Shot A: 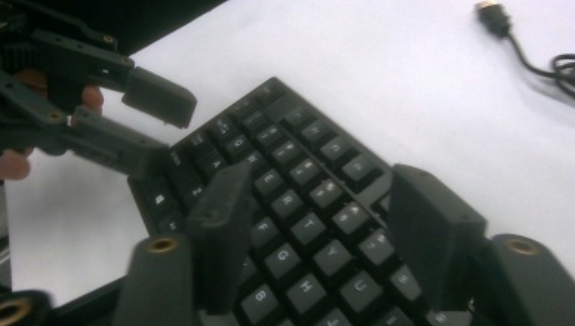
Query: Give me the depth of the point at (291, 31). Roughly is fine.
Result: 307 mm or so.
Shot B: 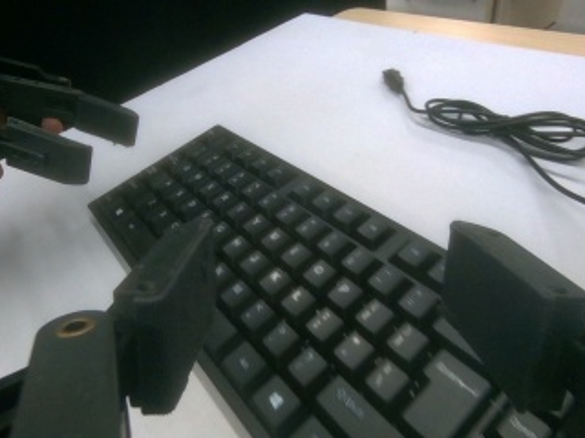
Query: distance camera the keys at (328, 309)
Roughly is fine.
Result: Its depth is about 191 mm.
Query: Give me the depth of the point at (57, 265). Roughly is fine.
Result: I'd say 286 mm.
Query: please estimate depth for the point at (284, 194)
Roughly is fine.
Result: Looks like 264 mm.
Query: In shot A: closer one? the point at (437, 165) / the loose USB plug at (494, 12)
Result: The point at (437, 165) is closer to the camera.
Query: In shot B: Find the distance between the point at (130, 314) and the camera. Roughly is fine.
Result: That's 67 mm.
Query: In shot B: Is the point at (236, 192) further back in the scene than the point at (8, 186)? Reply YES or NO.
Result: NO
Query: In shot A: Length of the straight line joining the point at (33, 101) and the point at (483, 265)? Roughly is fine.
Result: Looks like 176 mm.
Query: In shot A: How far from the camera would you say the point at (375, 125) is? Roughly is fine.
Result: About 214 mm from the camera.
